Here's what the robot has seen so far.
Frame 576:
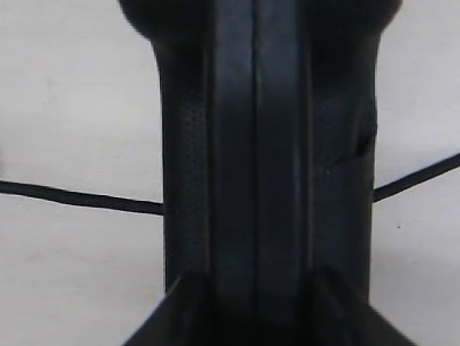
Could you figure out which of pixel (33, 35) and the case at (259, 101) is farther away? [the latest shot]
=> pixel (33, 35)
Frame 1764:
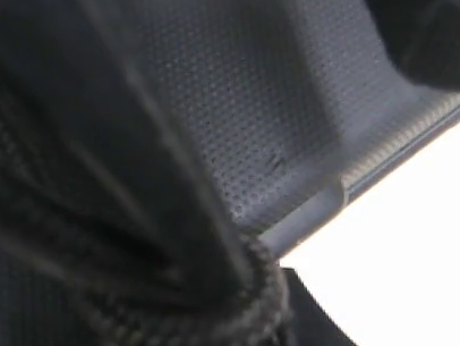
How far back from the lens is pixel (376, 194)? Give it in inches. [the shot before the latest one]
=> 12.1
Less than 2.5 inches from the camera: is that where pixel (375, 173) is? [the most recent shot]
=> No
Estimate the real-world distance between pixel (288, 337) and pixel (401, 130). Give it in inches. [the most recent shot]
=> 2.5
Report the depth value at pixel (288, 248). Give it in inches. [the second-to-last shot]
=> 4.3
